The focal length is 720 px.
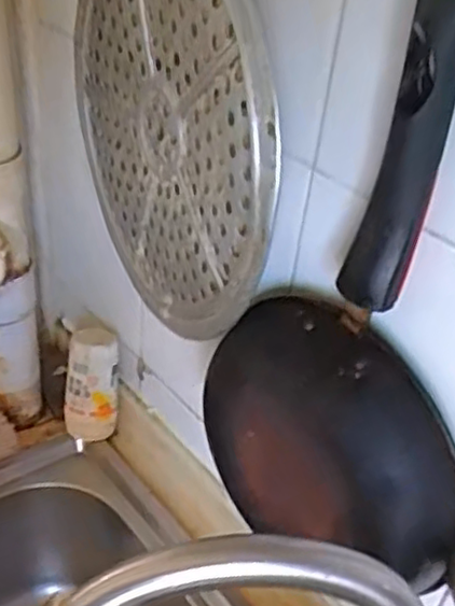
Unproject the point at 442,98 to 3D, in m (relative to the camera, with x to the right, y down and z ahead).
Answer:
(0.107, -0.100, 0.381)

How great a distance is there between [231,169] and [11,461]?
0.420m

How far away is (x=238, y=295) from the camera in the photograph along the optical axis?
500mm

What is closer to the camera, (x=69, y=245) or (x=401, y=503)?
(x=401, y=503)

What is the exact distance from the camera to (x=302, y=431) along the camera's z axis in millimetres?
470

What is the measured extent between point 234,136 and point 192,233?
10.4cm

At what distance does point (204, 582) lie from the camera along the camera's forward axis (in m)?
0.296

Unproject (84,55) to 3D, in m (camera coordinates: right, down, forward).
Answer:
(-0.124, -0.211, 0.646)

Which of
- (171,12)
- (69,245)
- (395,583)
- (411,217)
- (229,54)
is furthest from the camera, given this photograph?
(69,245)

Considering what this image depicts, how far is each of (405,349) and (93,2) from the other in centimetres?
37.4

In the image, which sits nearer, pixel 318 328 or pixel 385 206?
pixel 385 206

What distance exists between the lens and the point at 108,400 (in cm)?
74.9

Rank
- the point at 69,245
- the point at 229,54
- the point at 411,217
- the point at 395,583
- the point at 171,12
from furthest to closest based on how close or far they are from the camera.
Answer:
the point at 69,245 → the point at 171,12 → the point at 229,54 → the point at 411,217 → the point at 395,583

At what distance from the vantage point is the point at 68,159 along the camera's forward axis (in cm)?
80.6

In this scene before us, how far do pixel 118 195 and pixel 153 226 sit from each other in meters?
0.060

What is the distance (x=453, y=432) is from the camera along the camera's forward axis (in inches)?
16.97

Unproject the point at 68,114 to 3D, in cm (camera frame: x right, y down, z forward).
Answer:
(-16.7, -19.5, 77.5)

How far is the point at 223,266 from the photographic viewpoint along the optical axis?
1.732 feet

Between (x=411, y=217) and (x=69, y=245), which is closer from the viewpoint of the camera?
(x=411, y=217)

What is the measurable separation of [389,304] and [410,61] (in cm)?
13.1

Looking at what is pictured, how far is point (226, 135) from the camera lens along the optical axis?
0.481m

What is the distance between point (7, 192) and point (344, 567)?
454mm

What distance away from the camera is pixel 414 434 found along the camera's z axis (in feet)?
1.427
